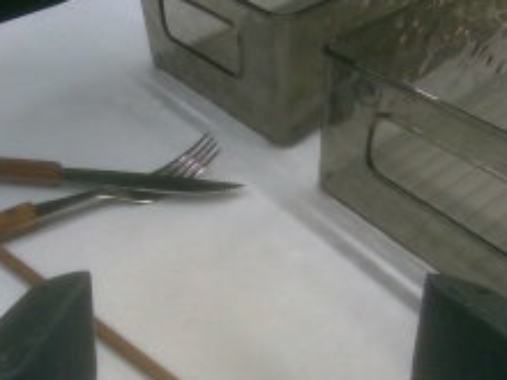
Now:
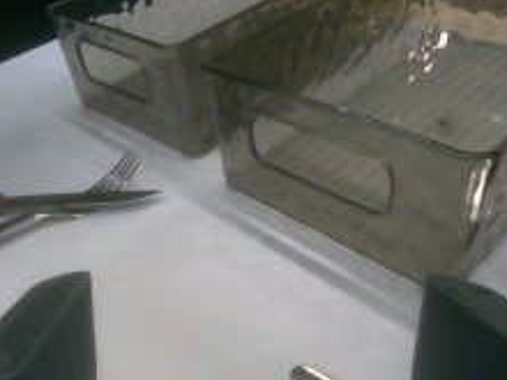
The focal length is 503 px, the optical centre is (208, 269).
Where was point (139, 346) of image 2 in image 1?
[209, 379]
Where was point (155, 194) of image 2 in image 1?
[236, 188]
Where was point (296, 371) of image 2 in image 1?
out of view
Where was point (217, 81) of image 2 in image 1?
[340, 70]
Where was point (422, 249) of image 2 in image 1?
out of view
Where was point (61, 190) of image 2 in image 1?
[125, 166]
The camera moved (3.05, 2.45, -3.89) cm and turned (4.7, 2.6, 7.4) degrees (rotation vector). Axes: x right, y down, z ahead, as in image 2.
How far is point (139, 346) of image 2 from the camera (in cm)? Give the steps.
Same point in image 1: (209, 379)
Lens distortion: small
Corrected for the turn = (209, 379) rotated by (-4.7, -2.6, -7.4) degrees = (203, 423)
Shift in y = 423 - 346 = 77 px
Pixels from centre = 423 - 269 = 154 px
Depth = (focal length * move down - pixels from centre * move ahead) / shift = (503 * 2.45 - 154 * (-3.89)) / 77 = (1232.35 - (-599.06)) / 77 = 1831.41 / 77 = 23.8 cm
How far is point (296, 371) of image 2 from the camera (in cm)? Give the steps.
Same point in image 1: out of view, so can't triangulate
Estimated depth ≈ 21.3 cm
